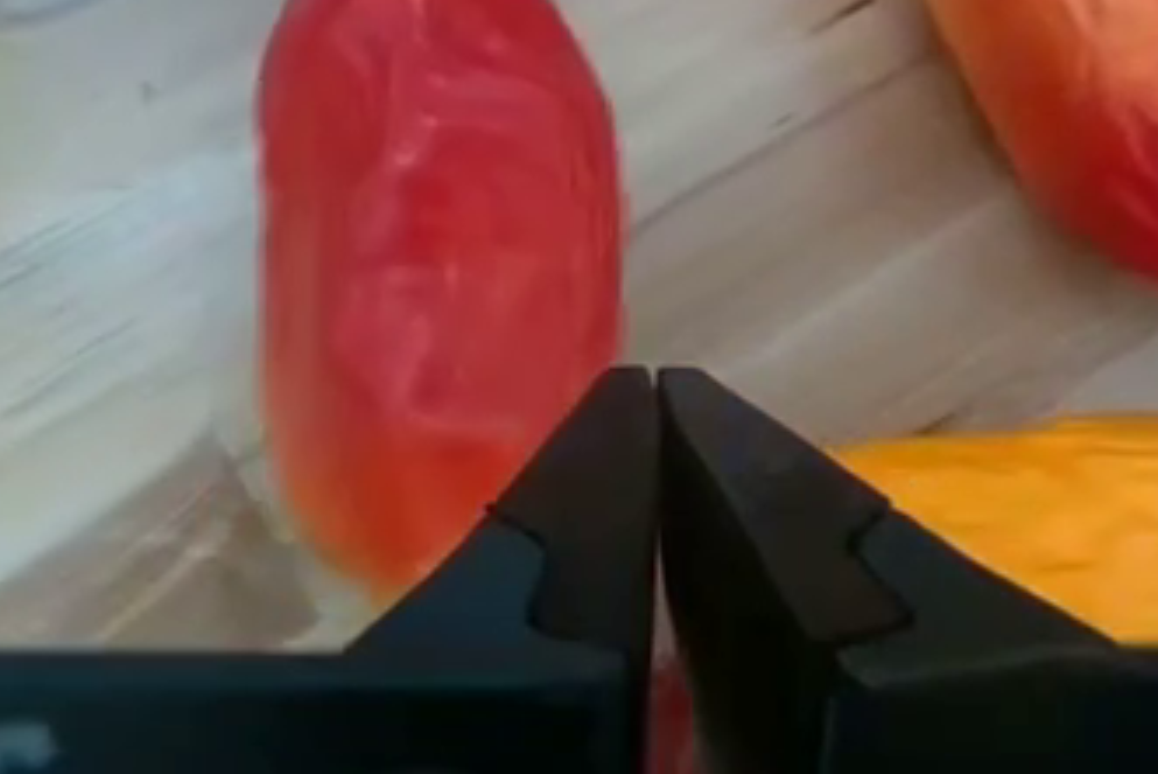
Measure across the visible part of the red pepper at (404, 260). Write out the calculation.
Actual size ≈ 5.5 cm
Edges: (265, 262), (622, 257)
Size in pixels = sqrt((622 - 265)^2 + (262 - 257)^2) = 357 px
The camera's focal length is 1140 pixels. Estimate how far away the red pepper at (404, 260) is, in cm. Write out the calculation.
Distance = focal length * actual size / size in pixels = 1140 * 5.5 / 357 = 17.6 cm
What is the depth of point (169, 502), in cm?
20.6
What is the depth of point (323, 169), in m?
0.168
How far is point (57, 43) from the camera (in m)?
0.214
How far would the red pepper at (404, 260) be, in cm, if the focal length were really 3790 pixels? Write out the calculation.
Distance = focal length * actual size / size in pixels = 3790 * 5.5 / 357 = 58.4 cm
